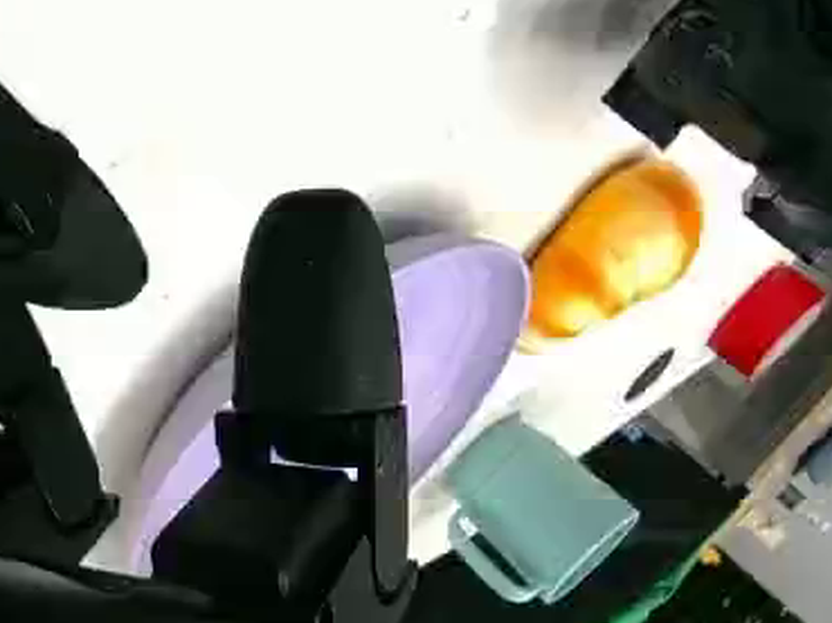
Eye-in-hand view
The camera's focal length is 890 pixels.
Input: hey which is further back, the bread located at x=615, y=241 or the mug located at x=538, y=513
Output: mug
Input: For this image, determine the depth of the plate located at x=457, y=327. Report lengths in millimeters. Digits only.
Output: 380
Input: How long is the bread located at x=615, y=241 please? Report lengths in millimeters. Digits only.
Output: 97
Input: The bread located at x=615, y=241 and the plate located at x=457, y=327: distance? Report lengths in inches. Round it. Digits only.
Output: 3
